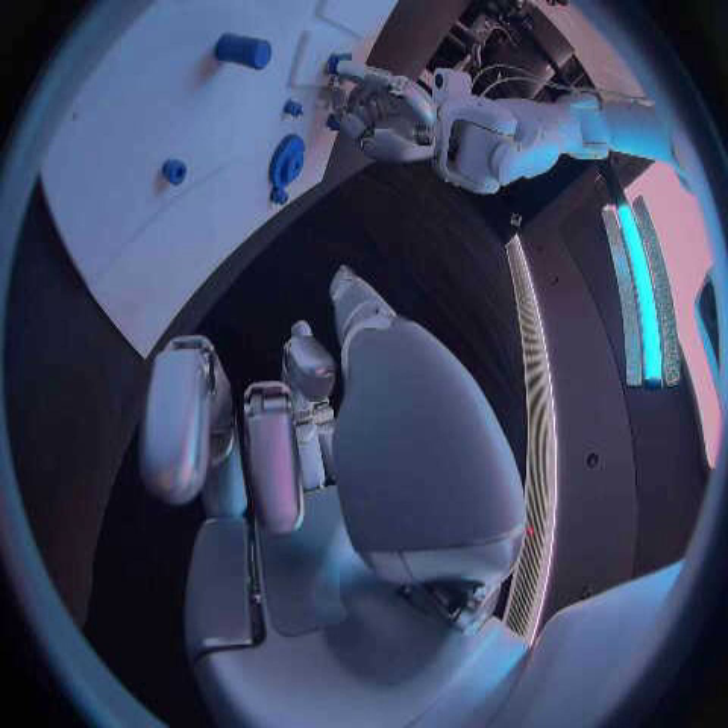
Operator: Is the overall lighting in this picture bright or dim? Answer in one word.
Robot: Dim
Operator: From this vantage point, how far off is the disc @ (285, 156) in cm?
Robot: 19 centimetres
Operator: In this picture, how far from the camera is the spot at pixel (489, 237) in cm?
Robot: 188 centimetres
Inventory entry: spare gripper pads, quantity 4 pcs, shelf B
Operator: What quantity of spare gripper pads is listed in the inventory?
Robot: 4 pcs
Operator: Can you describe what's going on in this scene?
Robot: A wide, circular fisheye view shows pale robotic parts in the foreground and a jointed robot arm with a hand reaching in from the upper right. The hand is over a white surface at the upper left that holds several blue pieces. The floor is dark, and a bright cyan light strip glows on the right.
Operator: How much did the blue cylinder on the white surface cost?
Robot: I can't tell the price of the blue cylinder from a photo.
